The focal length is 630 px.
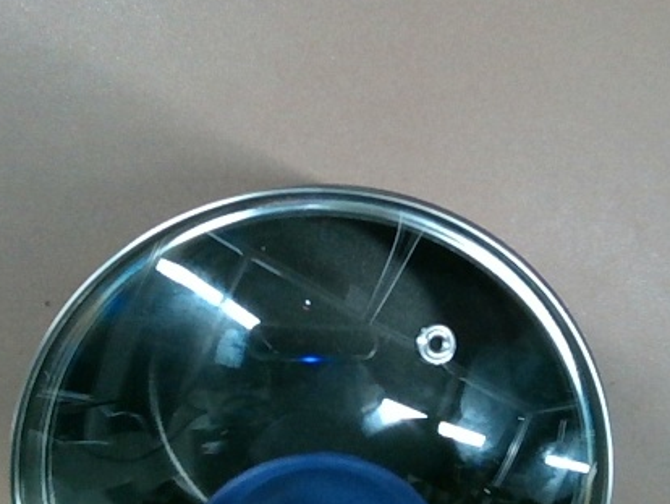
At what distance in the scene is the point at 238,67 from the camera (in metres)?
0.246

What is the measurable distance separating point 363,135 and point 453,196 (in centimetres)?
4.3

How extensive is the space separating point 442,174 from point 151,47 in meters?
0.119

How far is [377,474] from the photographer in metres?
0.138

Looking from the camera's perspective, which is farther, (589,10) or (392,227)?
(589,10)

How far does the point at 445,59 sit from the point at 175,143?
10.8cm

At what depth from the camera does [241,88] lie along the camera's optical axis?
0.247 meters

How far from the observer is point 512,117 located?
24.4 centimetres

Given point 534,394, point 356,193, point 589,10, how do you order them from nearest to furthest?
point 356,193
point 534,394
point 589,10

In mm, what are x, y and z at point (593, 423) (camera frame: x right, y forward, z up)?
(77, 177, -51)

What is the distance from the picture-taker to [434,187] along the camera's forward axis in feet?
0.811

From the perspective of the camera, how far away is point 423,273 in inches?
8.51

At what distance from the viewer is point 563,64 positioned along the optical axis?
24.2 centimetres

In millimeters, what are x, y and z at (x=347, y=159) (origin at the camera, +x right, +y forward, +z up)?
(5, 247, 35)

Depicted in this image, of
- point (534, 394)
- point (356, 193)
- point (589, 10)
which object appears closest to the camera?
point (356, 193)

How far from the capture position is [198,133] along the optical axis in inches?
9.77

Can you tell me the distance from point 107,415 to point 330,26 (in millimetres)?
158

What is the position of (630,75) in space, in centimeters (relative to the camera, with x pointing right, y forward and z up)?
(11.6, 24.2, 6.9)

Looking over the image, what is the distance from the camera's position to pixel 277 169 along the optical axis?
248mm

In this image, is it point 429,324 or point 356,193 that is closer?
point 356,193

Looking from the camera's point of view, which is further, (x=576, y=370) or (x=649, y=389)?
(x=649, y=389)

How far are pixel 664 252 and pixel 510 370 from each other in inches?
3.61

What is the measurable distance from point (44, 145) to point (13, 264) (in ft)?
0.156
